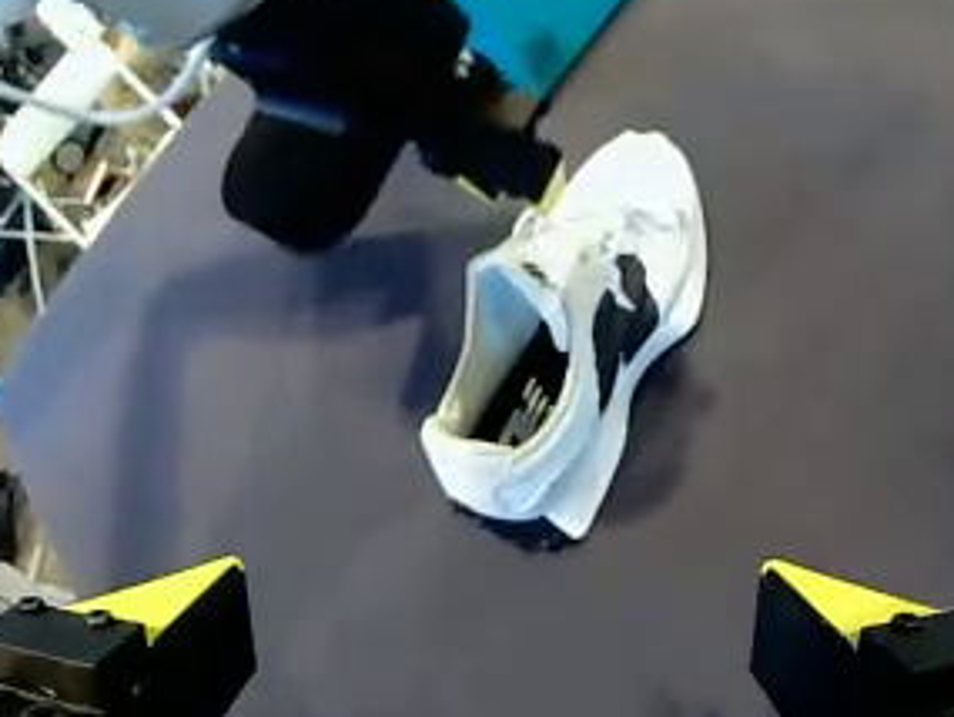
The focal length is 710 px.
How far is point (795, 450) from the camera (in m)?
0.389
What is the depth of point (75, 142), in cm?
303.2
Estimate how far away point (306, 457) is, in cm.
53.9
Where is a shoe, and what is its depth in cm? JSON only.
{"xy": [587, 289], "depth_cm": 39.4}
